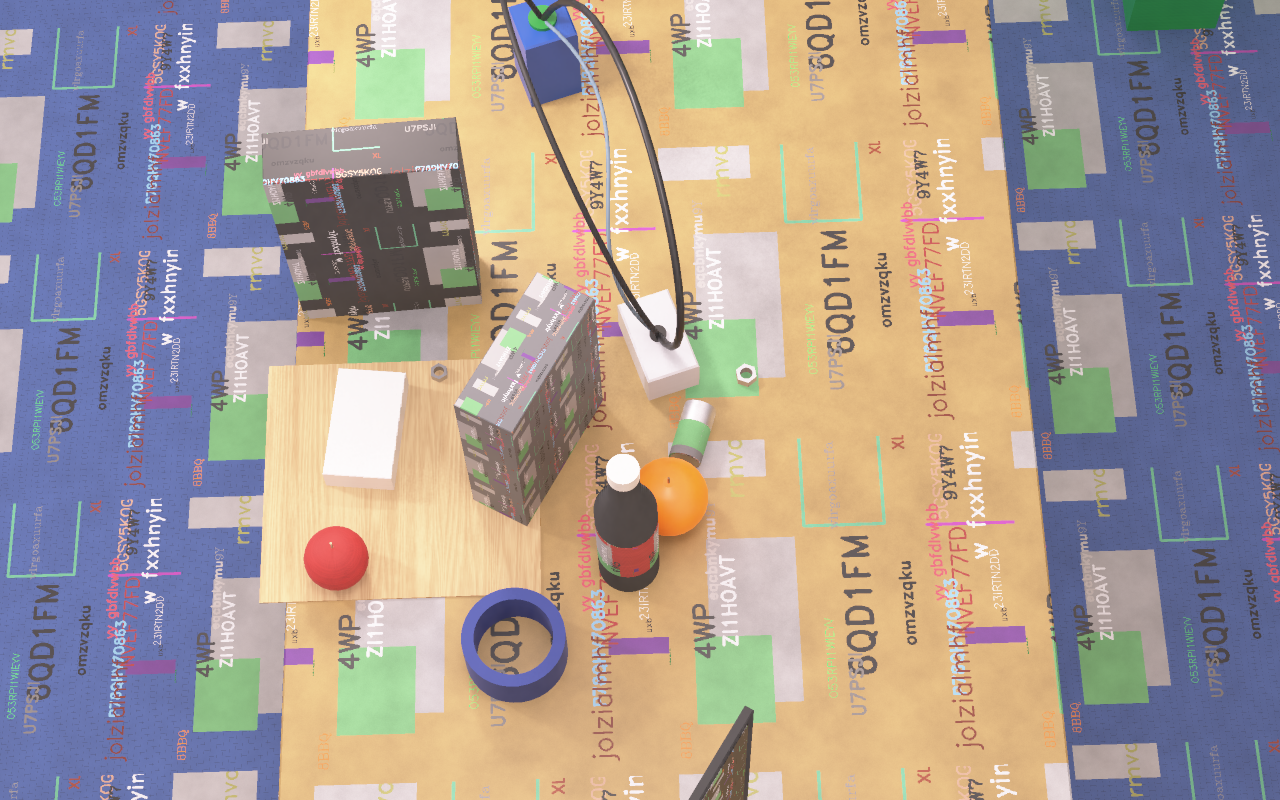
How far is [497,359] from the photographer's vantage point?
7.304ft

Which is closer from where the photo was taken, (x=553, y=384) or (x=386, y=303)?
(x=553, y=384)

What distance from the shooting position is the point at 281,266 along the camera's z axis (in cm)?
352.3

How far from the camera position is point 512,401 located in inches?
86.92

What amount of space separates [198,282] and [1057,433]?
125.4 centimetres

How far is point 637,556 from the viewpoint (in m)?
2.285

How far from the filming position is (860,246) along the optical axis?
2526 mm

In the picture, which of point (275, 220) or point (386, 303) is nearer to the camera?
point (275, 220)

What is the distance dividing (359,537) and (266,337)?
46.34 inches

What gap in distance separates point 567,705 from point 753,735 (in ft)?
0.592

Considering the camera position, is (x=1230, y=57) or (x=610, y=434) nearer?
(x=610, y=434)

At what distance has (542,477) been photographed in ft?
7.760

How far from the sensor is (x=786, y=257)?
2.522 m

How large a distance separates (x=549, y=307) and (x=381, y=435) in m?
0.266

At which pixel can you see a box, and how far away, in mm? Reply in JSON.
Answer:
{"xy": [530, 398], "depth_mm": 2209}

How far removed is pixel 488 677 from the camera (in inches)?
89.77

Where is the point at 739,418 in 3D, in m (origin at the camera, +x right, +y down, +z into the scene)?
(0.101, 0.019, 2.444)

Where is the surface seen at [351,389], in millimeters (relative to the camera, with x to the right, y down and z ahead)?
(-291, -11, 2432)
